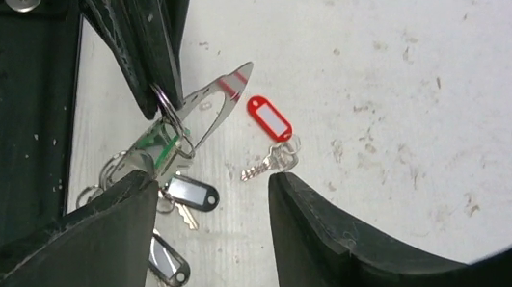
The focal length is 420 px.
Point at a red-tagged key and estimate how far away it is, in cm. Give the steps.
Position in the image: (263, 111)
Edge pixels: (250, 98), (288, 139)
Apparent size = √((288 - 250)² + (139 - 98)²) = 56 px
Physical size ≈ 4.9 cm
Depth = focal length · physical size / apparent size = 420 · 4.9 / 56 = 36.8 cm
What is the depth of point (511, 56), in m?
0.448
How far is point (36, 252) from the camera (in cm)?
7.5
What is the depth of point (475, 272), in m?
0.038
